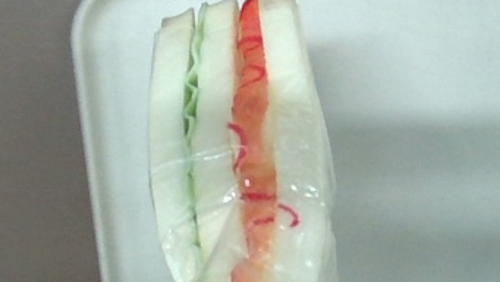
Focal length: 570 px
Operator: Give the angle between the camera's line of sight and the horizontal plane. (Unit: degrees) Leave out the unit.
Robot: 77
